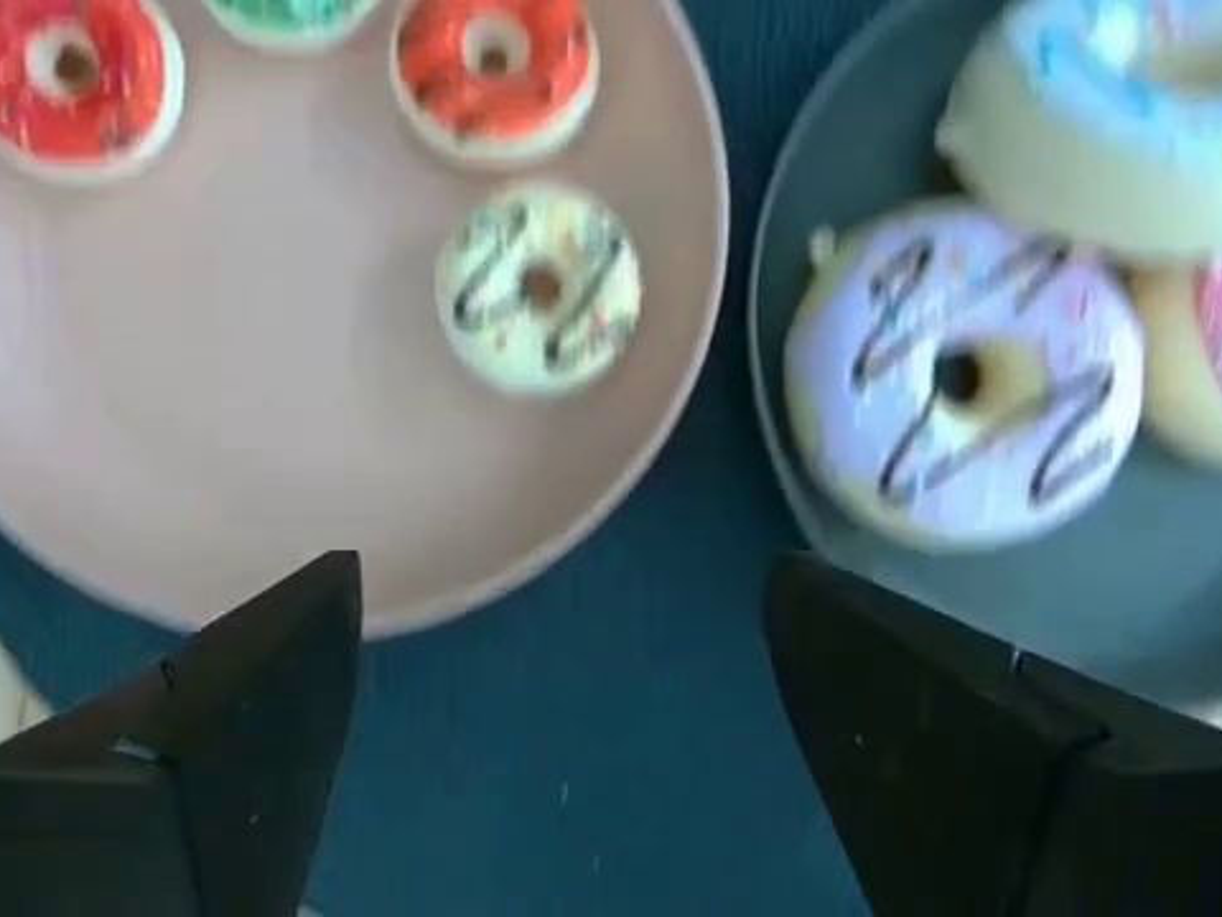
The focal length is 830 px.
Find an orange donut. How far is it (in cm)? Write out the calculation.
Pixel: (492, 54)
Edges: (395, 76), (594, 76)
Apparent size = 594 − 395 = 199 px
Actual size ≈ 4.7 cm
Depth = focal length × actual size ÷ apparent size = 830 × 4.7 ÷ 199 = 19.6 cm
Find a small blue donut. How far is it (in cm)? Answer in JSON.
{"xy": [1085, 42], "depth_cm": 18.2}
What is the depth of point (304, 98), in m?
0.21
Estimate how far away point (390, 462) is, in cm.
21.2
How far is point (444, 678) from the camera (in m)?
0.21
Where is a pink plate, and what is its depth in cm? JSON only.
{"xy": [204, 411], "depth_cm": 20.9}
